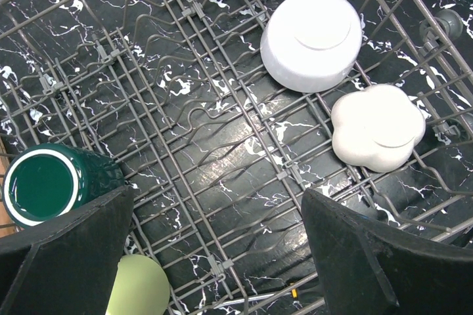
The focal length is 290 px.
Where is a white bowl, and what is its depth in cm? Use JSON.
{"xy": [312, 35], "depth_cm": 27.9}
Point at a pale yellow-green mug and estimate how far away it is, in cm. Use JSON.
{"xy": [139, 296], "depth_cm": 26.4}
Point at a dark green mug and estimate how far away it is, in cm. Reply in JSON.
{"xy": [60, 175], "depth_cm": 25.3}
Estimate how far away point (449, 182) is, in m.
0.312
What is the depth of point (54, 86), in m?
0.361
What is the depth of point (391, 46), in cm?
33.2
